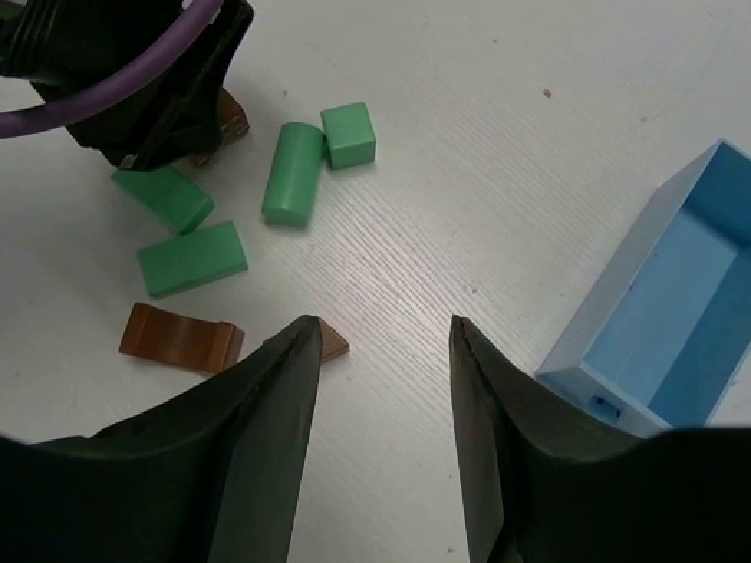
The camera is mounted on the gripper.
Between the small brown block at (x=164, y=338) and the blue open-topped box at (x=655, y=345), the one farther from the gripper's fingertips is the blue open-topped box.
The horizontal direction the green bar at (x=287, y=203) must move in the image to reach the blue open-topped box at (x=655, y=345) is right.
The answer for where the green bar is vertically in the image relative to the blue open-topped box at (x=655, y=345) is up.
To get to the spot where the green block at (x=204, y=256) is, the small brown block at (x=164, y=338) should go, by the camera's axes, 16 mm to the right, 48 mm up and 21 mm forward.
